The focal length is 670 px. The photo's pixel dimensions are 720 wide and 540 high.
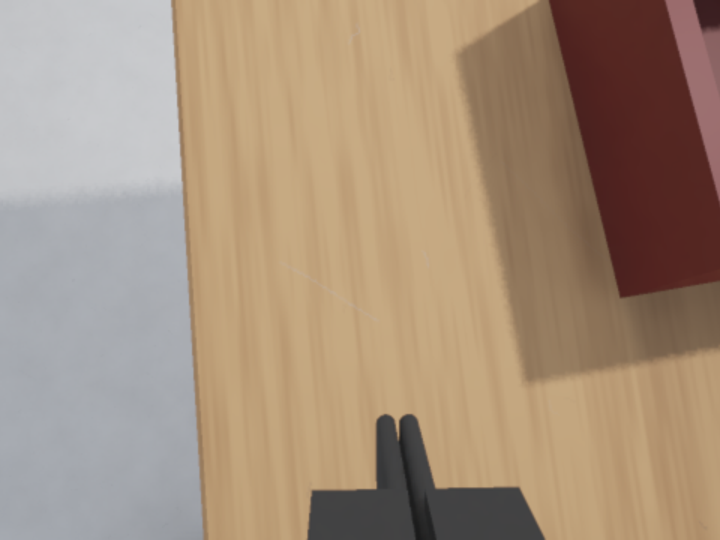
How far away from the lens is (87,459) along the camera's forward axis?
0.94 metres

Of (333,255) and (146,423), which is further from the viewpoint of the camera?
(146,423)

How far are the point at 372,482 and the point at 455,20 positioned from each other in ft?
0.56

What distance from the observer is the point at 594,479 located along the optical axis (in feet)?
0.74

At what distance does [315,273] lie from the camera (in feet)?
0.77

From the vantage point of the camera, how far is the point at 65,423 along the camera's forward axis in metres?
0.95

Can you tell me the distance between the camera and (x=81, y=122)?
3.346 feet

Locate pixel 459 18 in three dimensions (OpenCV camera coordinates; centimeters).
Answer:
(3.7, -9.4, 25.3)

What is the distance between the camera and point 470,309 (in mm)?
235

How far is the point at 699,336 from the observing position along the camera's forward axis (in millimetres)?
237

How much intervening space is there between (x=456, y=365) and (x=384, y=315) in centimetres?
3.0

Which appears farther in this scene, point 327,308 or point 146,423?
point 146,423

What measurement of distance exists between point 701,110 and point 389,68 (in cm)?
11.1

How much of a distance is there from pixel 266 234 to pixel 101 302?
818 mm

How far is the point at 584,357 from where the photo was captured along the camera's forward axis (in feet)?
0.77

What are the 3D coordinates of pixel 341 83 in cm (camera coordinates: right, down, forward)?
(-0.7, -6.8, 24.6)
